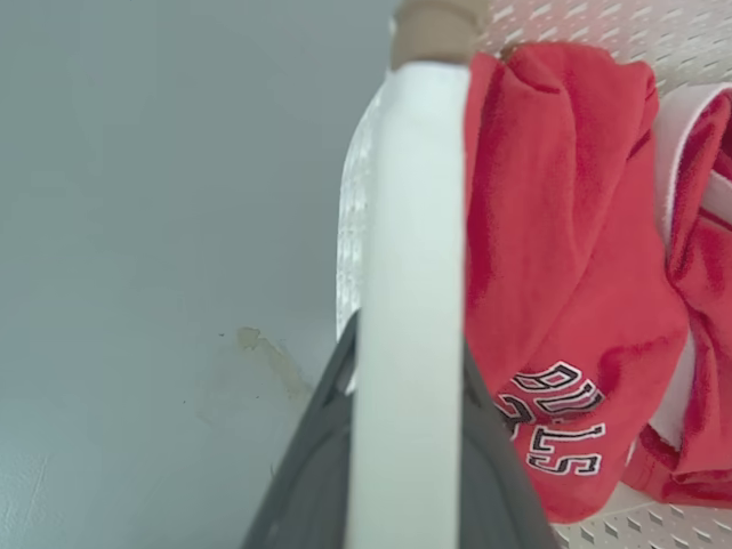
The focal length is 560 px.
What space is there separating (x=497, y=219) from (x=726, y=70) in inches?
4.27

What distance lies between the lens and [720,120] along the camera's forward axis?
0.595 ft

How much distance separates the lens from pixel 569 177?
155 millimetres

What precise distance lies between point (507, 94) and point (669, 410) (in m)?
0.130

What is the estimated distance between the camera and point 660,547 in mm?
206

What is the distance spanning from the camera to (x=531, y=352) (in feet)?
0.533

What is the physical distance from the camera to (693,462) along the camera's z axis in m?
0.193

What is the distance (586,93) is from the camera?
165 millimetres

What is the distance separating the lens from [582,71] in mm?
165

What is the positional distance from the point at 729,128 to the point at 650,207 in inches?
1.79

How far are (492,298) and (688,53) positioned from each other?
4.26 inches

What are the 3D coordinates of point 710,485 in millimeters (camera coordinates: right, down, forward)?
(145, 89, 219)

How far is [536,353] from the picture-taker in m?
0.166

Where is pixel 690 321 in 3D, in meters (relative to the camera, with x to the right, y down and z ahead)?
(0.112, 0.016, 0.184)

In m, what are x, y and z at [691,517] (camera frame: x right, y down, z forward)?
(0.136, 0.101, 0.216)

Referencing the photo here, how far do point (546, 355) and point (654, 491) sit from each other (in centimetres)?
10.8

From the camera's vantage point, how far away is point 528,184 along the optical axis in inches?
6.11
